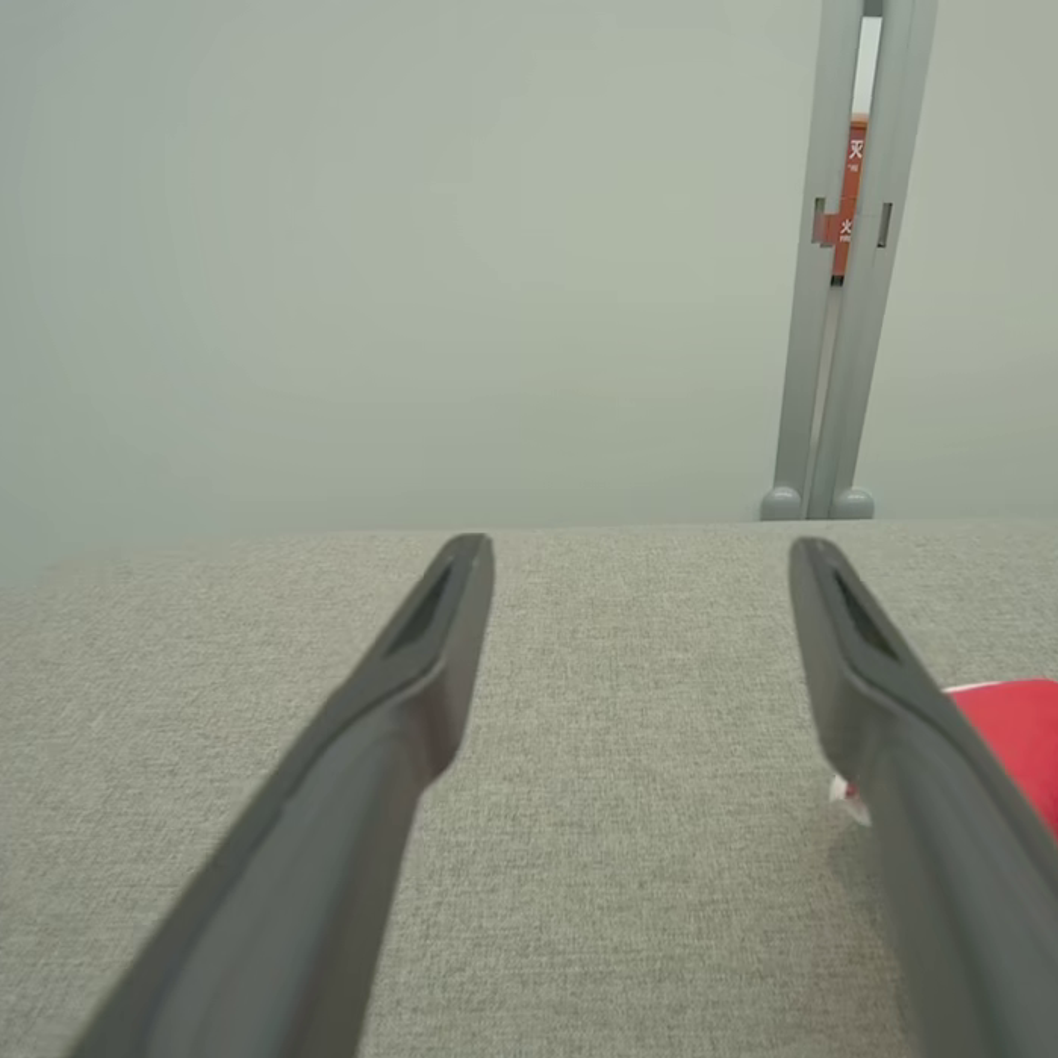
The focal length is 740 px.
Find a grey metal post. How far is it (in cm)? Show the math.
Location: (845, 304)
Edges: (796, 253), (894, 266)
Apparent span = sqrt((894 - 796)^2 + (266 - 253)^2) = 99 px
True span ≈ 8.2 cm
Distance = focal length * true span / apparent span = 740 * 8.2 / 99 = 61.3 cm
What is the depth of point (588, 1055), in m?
0.172
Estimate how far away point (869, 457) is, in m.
0.697
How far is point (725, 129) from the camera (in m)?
0.564
